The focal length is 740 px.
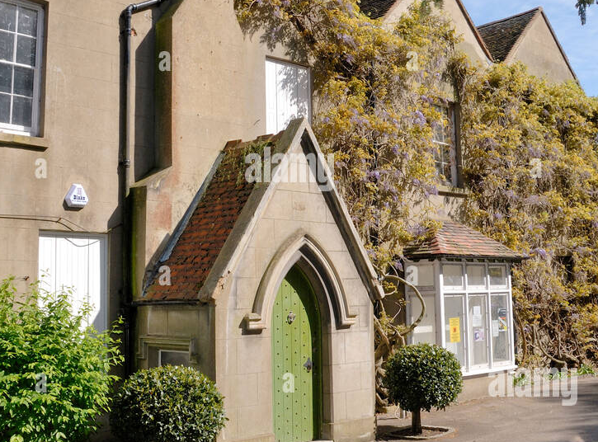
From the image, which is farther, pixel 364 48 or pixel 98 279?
pixel 364 48

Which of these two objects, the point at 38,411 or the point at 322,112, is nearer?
the point at 38,411

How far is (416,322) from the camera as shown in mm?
15213

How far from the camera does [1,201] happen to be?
11.1m

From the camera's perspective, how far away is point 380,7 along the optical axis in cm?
1851

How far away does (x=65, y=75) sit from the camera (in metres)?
11.9

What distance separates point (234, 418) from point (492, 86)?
12728 millimetres

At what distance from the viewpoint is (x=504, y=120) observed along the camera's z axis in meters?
19.9

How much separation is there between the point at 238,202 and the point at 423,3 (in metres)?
5.69

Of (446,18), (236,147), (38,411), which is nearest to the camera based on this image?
(38,411)

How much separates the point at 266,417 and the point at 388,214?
6.41m

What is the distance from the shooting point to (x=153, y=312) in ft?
38.6

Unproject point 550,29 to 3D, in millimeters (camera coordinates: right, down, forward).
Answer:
(7992, -6099, 23406)

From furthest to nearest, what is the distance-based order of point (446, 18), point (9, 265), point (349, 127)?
point (446, 18), point (349, 127), point (9, 265)

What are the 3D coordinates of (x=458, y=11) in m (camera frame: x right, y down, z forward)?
(4.31, -5.69, 19.90)

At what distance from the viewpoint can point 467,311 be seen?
673 inches

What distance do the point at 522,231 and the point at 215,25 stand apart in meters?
10.5

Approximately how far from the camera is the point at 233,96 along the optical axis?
1386cm

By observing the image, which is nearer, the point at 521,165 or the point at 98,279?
the point at 98,279

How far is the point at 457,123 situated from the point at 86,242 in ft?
36.0

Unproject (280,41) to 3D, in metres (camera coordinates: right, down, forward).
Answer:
(-0.39, -3.67, 14.99)

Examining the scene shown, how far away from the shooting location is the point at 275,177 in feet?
38.4

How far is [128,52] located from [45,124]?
2.03m
